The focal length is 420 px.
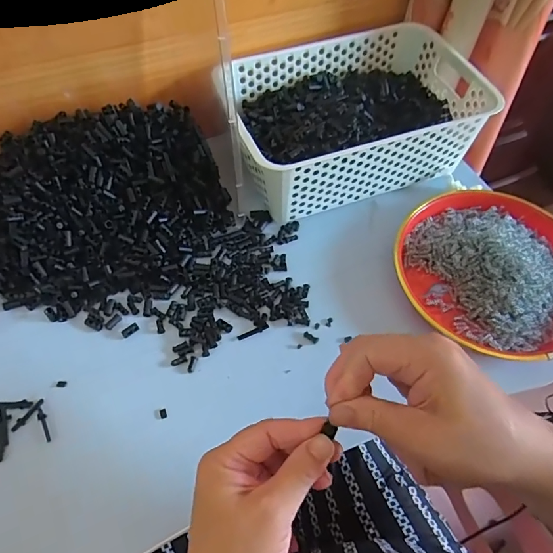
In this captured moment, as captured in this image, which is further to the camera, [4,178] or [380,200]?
[380,200]

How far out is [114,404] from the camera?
40.7 centimetres

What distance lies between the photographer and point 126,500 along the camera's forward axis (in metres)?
0.360

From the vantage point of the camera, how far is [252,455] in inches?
10.39

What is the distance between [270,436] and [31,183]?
1.271 ft

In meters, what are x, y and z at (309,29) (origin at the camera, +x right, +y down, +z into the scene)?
(0.046, -0.352, 0.597)

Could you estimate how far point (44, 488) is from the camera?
1.187ft

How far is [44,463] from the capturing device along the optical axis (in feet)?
1.225

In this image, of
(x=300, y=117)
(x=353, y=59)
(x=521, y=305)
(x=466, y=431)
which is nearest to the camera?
(x=466, y=431)

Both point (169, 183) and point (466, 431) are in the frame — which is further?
point (169, 183)

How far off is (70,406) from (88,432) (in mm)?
33

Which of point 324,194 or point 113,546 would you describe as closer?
point 113,546

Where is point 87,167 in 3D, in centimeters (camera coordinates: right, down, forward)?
(-21.6, -12.4, 48.0)

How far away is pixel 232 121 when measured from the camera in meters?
0.430

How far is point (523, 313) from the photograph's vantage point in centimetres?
45.0

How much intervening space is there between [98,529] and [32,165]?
371 mm

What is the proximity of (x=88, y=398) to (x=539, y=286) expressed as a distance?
48.3 cm

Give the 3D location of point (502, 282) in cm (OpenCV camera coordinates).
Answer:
(24.8, 0.6, 45.8)

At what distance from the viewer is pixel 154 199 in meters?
0.486

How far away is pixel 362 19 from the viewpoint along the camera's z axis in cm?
60.0

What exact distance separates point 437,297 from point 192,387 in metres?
0.288

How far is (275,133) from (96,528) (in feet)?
1.410

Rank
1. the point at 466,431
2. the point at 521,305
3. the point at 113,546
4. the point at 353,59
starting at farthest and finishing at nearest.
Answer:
the point at 353,59, the point at 521,305, the point at 113,546, the point at 466,431
